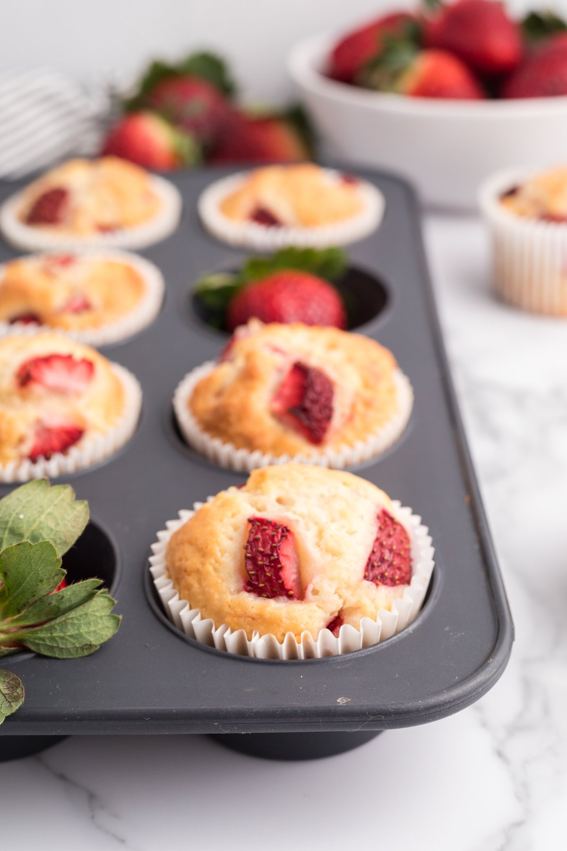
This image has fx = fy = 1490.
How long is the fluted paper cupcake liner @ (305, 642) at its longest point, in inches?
It's 2.5 inches long.
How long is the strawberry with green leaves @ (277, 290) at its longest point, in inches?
It's 2.0 inches long.
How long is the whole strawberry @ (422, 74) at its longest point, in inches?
It's 1.9 inches long.
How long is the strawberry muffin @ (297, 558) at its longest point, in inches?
It's 2.7 inches long.
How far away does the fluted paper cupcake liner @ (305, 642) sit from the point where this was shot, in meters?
It's about 0.361 meters away.
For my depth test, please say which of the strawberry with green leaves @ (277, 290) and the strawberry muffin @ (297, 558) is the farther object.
I think the strawberry with green leaves.
